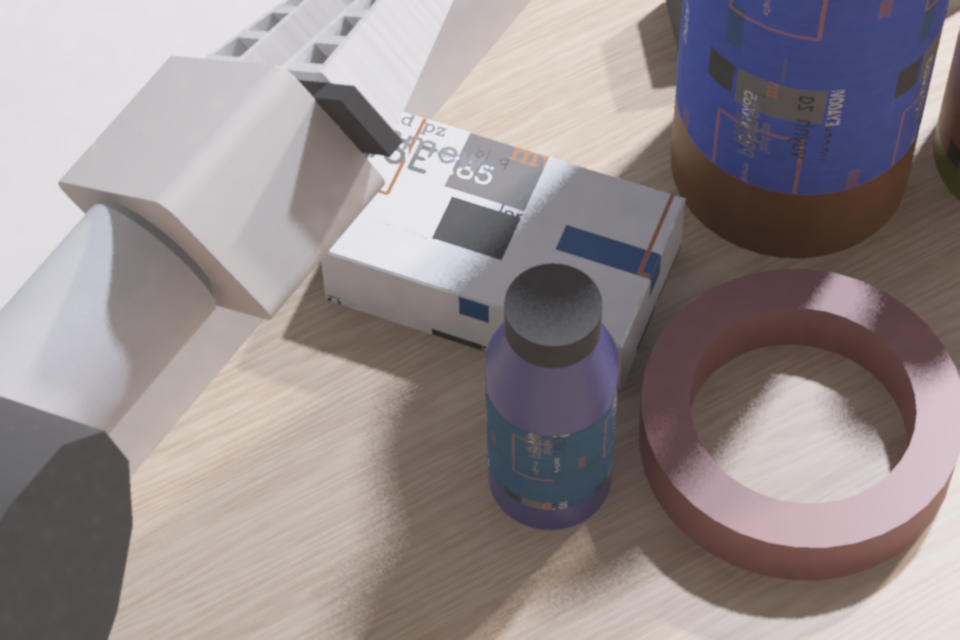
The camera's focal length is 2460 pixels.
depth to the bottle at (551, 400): 76.2 centimeters
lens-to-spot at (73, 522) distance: 40.6 centimeters
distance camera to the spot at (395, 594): 81.8 centimeters
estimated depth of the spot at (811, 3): 76.7 centimeters
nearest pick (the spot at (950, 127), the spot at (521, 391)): the spot at (521, 391)
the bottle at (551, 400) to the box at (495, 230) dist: 11.1 centimeters
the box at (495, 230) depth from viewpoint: 85.6 centimeters
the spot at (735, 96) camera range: 82.2 centimeters
